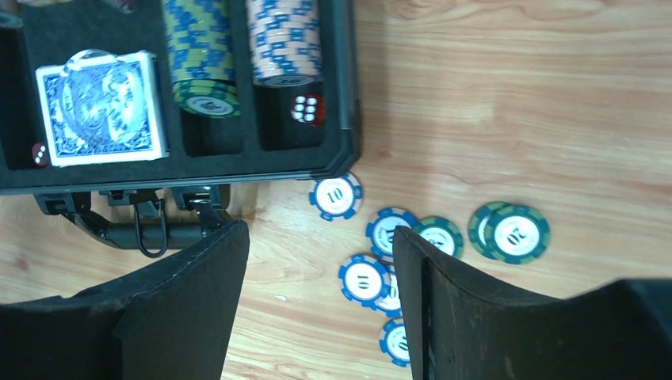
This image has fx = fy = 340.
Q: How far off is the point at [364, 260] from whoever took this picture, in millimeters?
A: ~248 mm
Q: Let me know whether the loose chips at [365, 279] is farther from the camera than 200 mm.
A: Yes
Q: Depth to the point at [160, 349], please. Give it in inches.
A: ~3.0 in
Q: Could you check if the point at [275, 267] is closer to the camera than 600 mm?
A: Yes
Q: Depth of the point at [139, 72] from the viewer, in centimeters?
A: ~20.3 cm
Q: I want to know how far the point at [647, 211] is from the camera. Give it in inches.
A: ~8.2 in
